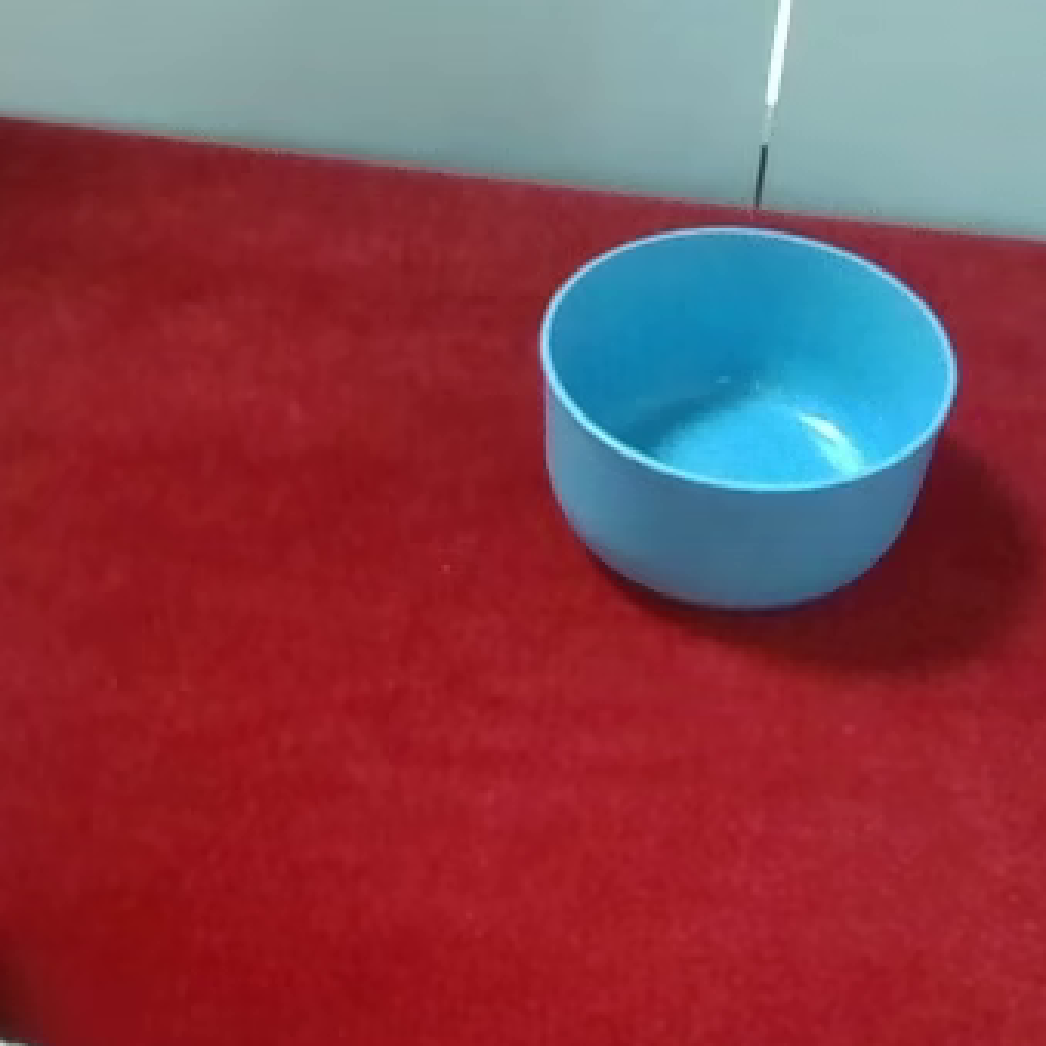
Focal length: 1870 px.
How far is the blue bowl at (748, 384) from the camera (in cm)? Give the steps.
True span ≈ 11.0 cm
Edges: (547, 418), (942, 418)
Span in pixels = 942 - 547 = 395 px
Distance = focal length × true span / span in pixels = 1870 × 11.0 / 395 = 52.1 cm
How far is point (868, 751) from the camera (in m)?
0.498
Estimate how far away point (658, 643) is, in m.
0.518
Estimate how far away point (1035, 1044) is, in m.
0.443
